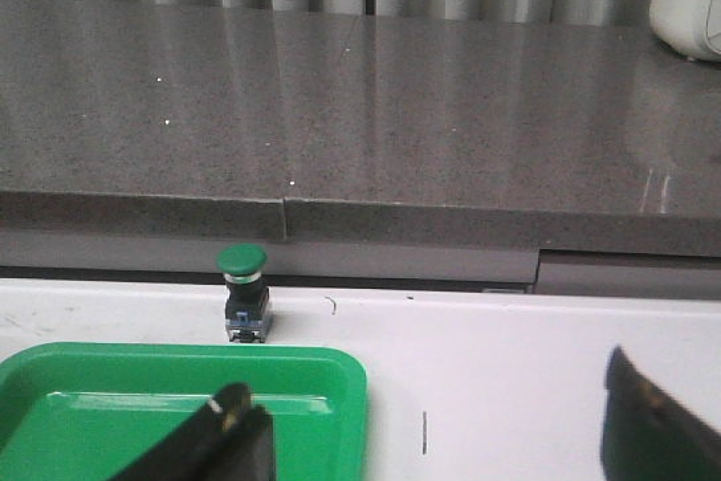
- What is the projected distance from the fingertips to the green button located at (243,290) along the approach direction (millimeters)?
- 367 mm more.
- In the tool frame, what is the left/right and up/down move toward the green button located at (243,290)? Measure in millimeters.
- Shift 144 mm left and 140 mm down.
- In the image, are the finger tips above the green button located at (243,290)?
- No.
